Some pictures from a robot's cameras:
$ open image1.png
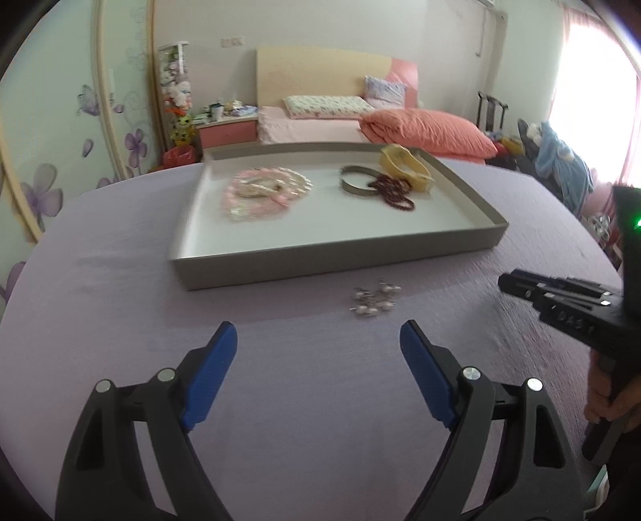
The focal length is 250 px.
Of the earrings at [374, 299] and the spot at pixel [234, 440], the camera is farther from the earrings at [374, 299].
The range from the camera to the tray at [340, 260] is 18.5 centimeters.
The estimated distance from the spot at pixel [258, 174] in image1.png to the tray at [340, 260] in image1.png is 16.1 centimeters.
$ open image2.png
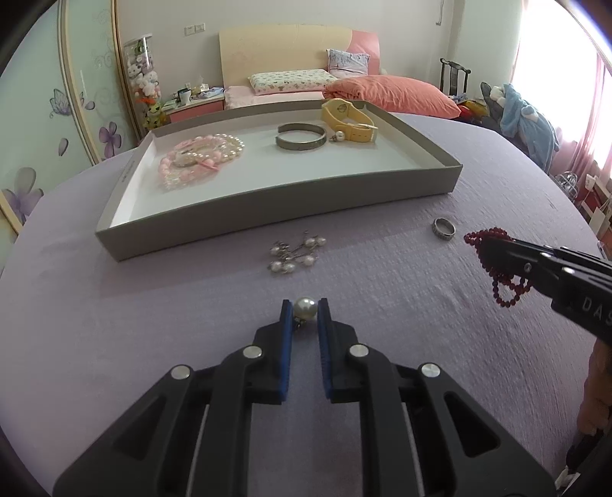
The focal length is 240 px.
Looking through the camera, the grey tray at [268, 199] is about 15.1 centimeters away.
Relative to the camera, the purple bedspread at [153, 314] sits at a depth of 12.3 centimeters.
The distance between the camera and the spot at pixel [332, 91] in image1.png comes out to 174.9 centimeters.
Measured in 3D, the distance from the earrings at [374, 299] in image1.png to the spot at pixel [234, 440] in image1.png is 13.8 centimeters.
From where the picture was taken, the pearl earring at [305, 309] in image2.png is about 12.1 centimeters away.
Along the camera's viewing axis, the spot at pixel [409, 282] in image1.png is 19.5 centimeters out.
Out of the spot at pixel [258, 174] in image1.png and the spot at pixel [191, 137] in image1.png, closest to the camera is the spot at pixel [258, 174] in image1.png.
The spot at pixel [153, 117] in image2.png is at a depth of 139.7 centimeters.
